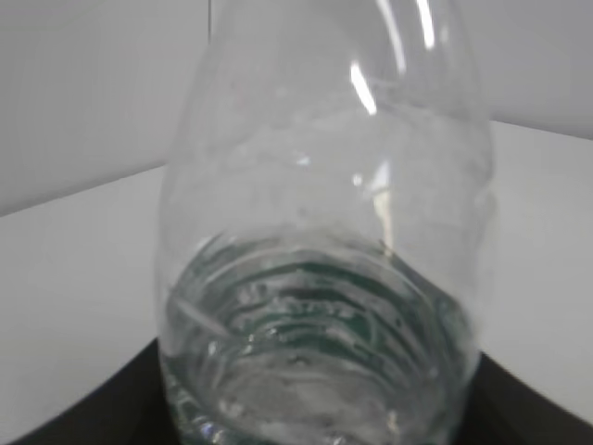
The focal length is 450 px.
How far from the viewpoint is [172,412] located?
0.090m

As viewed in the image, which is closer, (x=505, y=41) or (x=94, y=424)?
(x=94, y=424)

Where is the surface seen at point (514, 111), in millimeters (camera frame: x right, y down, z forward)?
(304, -133, 640)

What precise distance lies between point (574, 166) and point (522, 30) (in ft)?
0.708

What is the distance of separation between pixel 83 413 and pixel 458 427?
6.6cm

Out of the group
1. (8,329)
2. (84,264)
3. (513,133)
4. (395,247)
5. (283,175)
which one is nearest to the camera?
(8,329)

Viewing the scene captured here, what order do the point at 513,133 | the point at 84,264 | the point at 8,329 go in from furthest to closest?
1. the point at 513,133
2. the point at 84,264
3. the point at 8,329

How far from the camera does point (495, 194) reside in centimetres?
39.9

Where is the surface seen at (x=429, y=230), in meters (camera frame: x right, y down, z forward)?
(0.097, 0.017, 0.333)

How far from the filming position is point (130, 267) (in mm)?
241

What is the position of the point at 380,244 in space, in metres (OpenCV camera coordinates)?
(0.056, 0.025, 0.305)

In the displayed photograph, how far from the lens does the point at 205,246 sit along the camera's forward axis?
10.98 inches

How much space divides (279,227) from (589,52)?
508 mm

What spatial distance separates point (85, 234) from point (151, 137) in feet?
0.447

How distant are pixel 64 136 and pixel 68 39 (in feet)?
0.211

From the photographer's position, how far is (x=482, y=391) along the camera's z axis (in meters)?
0.079

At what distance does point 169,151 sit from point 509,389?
0.359 meters

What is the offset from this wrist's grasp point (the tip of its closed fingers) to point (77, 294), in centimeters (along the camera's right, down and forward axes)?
(-10.5, 0.5, 9.5)

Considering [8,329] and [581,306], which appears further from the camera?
[581,306]

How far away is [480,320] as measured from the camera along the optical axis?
0.767ft

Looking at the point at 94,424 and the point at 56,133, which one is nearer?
the point at 94,424

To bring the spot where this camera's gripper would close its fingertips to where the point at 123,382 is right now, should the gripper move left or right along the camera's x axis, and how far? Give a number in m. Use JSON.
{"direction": "left", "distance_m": 0.034}

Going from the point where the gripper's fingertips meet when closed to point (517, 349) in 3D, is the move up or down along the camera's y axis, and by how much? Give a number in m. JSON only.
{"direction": "down", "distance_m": 0.030}

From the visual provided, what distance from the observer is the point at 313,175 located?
0.390m

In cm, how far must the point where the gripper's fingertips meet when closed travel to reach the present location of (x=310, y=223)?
20.1

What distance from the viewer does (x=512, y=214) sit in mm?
366

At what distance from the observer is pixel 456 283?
0.273m
